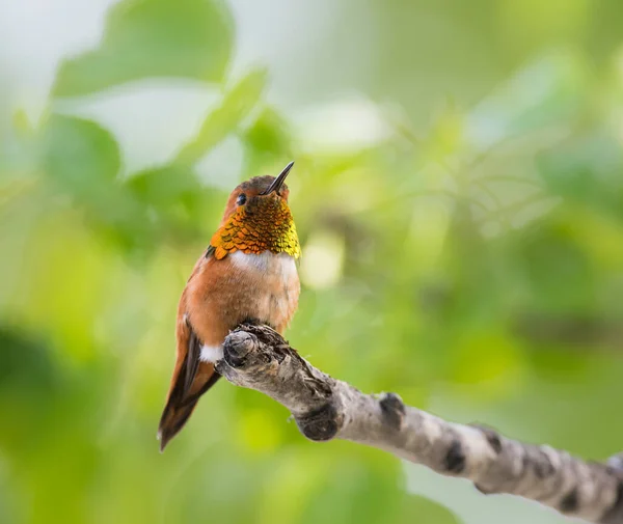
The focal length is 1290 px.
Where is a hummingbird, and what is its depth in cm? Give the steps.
Position in the image: (233, 291)
Endpoints: (160, 448), (293, 162)
Size in pixels = sqrt((293 - 160)**2 + (448 - 162)**2) = 315 px
Actual size ~ 7.4 cm
Depth = focal length * actual size / size in pixels = 1290 * 7.4 / 315 = 30.3 cm
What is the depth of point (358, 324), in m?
0.422
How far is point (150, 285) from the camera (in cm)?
43.9
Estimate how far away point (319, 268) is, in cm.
40.7
